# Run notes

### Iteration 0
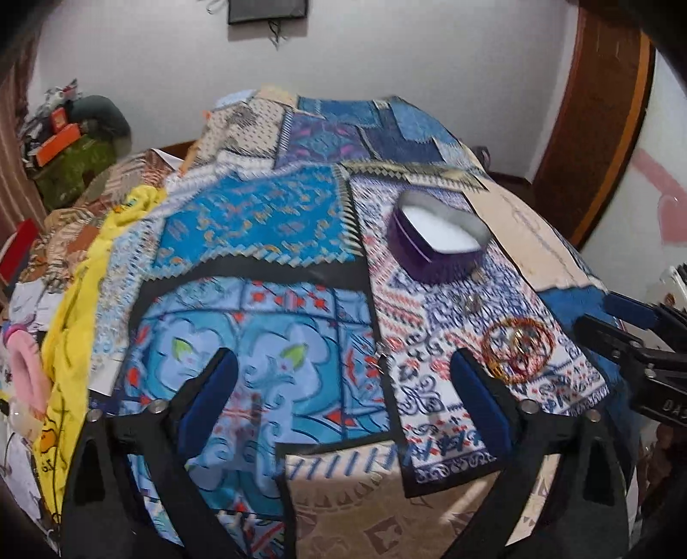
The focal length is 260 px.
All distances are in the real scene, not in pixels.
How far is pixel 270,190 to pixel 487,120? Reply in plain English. Approximately 72.3 in.

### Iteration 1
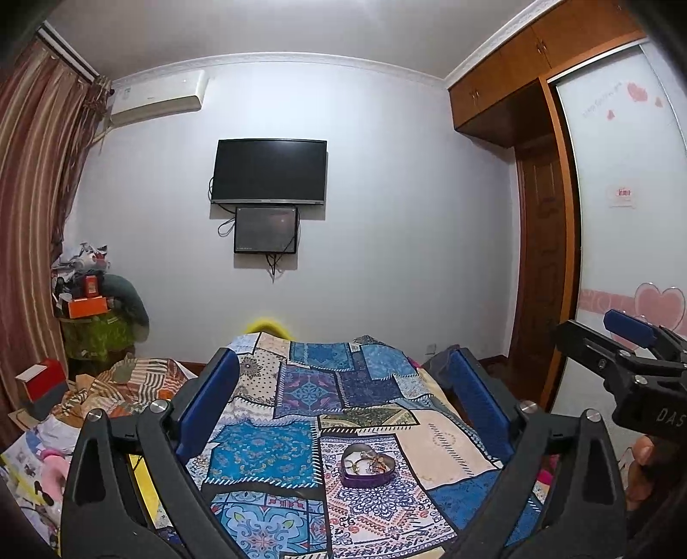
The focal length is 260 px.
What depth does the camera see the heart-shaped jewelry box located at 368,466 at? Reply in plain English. I'd estimate 15.1 in.
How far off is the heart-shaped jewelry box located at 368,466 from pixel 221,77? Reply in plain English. Close to 92.5 in.
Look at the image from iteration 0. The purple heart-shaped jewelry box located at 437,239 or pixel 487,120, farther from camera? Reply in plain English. Pixel 487,120 is farther.
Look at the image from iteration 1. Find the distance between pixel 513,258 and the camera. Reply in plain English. Somewhere near 79.7 in.
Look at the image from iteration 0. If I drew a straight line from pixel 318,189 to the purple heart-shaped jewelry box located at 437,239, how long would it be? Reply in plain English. They're about 6.8 in apart.
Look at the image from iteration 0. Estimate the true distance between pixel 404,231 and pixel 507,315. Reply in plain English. Roughly 4.4 in.
